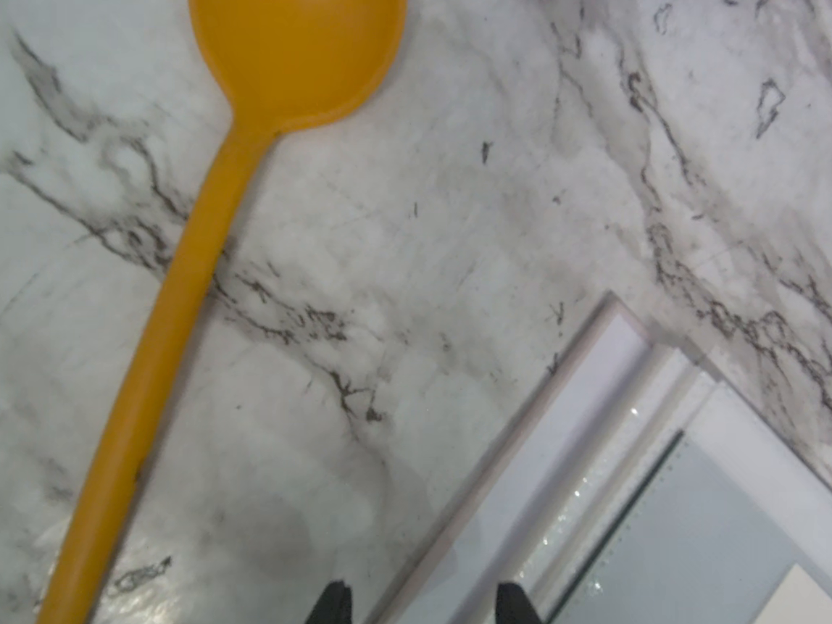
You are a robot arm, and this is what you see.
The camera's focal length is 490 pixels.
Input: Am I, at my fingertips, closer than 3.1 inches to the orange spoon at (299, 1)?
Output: No
